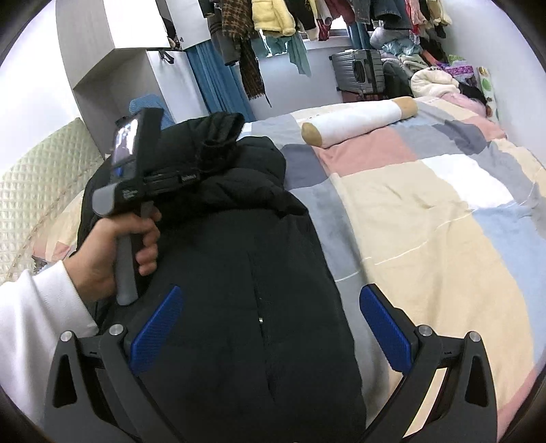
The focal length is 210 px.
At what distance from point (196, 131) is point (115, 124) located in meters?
1.496

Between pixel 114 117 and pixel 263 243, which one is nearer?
pixel 263 243

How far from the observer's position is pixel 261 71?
170.5 centimetres

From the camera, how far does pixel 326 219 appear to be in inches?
10.43

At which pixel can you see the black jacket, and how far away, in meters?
(246,259), 0.233 meters

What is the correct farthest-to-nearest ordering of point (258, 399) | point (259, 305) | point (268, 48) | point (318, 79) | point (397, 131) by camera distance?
point (318, 79) > point (268, 48) > point (397, 131) > point (259, 305) > point (258, 399)

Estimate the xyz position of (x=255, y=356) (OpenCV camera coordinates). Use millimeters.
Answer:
(-12, 105, 143)

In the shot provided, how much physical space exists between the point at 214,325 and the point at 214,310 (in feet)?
0.051

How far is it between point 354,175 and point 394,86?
5.282 ft

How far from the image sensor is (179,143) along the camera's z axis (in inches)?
11.17

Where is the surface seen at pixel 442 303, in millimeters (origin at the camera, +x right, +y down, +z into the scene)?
(170, 78, 145)

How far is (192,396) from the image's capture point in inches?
4.53

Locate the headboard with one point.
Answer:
(38, 177)

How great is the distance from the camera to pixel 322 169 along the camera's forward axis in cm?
37.9

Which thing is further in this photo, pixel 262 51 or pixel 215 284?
pixel 262 51

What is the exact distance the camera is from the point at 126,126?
188mm

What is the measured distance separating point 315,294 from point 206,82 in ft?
7.247

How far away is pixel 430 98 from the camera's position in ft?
2.019

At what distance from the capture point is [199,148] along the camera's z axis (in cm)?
28.0
